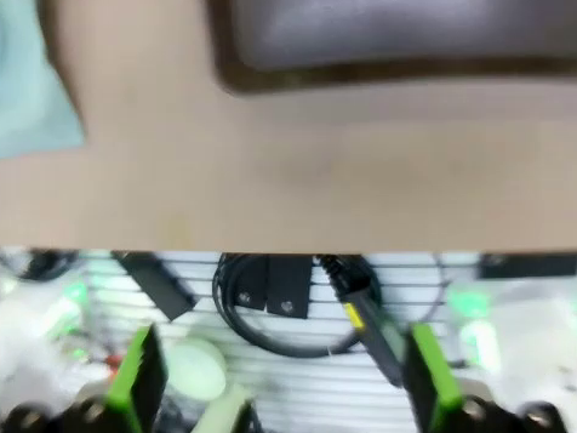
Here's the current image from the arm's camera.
**Of point (561,52) and point (290,432), which has the smaller depth?**
Point (561,52).

**Checking: how far is point (227,101) from my camera right now? I need it in mm.**
379 mm.

**Distance of point (473,85) from the lens? I need it in mm.**
328 mm.

**Please report the distance between the lens and point (103,317). I need it in mm.**
730 mm.

**Now determine: point (206,78) or point (184,290), which is farther from the camera?**
Point (184,290).

